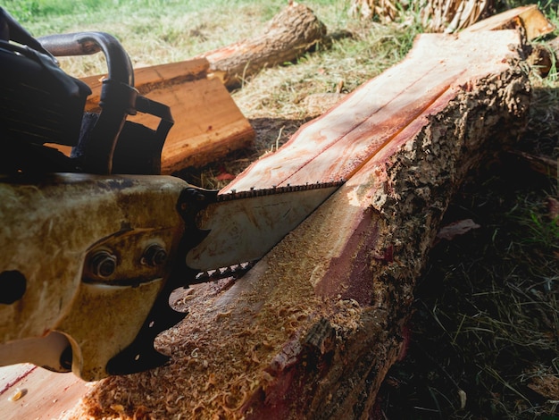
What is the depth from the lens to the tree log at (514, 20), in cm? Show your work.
Edges: (463, 32), (539, 9)
Actual size across the line of sight: about 20.2 cm
Apparent size = sqrt((539 - 463)^2 + (32 - 9)^2) = 79 px
Focal length: about 440 px
Distance = focal length * actual size / apparent size = 440 * 20.2 / 79 = 112.5 cm
